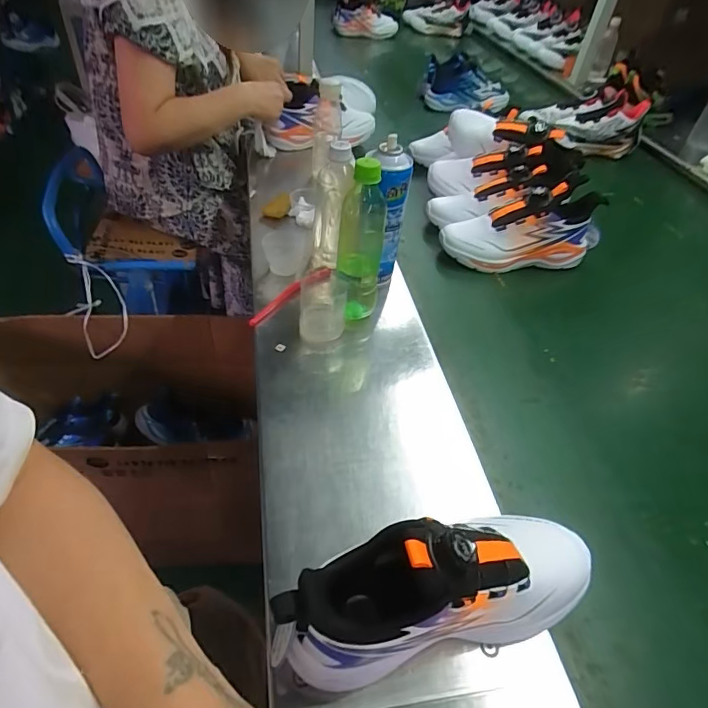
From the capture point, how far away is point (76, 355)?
1.057 m

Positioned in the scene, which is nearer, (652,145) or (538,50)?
(652,145)

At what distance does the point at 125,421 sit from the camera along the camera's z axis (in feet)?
3.751

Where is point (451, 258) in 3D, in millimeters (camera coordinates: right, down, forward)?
(168, -165, 836)

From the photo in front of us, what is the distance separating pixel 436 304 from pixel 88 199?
1222 millimetres

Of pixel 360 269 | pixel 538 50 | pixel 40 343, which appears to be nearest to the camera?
pixel 360 269

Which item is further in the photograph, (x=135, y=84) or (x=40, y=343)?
(x=40, y=343)

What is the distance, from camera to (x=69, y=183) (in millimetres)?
1397

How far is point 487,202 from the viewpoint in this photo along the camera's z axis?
0.852 metres

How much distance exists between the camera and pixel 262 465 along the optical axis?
19.44 inches

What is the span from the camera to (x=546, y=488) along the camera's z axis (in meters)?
0.533

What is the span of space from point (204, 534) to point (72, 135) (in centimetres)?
122.8

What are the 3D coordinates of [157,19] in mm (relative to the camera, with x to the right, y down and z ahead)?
(-326, -554, 788)

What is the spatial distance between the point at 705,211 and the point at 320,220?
1.066m

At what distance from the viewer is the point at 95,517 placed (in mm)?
313

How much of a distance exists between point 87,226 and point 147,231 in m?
0.542

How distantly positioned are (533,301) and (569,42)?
4.534 ft

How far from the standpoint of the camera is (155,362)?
109.5 cm

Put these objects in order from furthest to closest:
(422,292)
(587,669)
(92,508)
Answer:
1. (422,292)
2. (587,669)
3. (92,508)

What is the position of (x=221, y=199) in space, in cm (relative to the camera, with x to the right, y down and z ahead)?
(-29.2, -33.9, 104.4)

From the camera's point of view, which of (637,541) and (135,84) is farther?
(135,84)

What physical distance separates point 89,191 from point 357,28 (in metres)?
1.267

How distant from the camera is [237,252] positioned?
1.077 m
